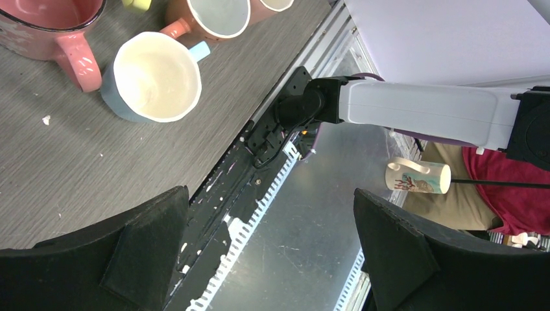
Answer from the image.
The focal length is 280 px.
For a grab at the centre of this view, which way should the robot correct to get the beige mug @ column 419, row 176, right or left?
1) left 2) right
2
To push the beige mug @ column 419, row 176 off the farther of the photo's left and right edges, which side of it do I poke, left or right?
1) right 2) left
1
If a lamp at the camera lit two equally pale objects, which would get less light, the beige mug @ column 419, row 176 or the orange mug @ column 213, row 21?
1) the orange mug 2) the beige mug
2
With one ping from a sonar on the camera, would it pick up the echo off the beige mug @ column 419, row 176 after the one off the orange mug @ column 213, row 21?
1) yes 2) no
1
If a gradient fades the image to black at its bottom edge, which of the beige mug @ column 419, row 176 or the orange mug @ column 213, row 21 would be dimmed more?
1) the beige mug 2) the orange mug
1
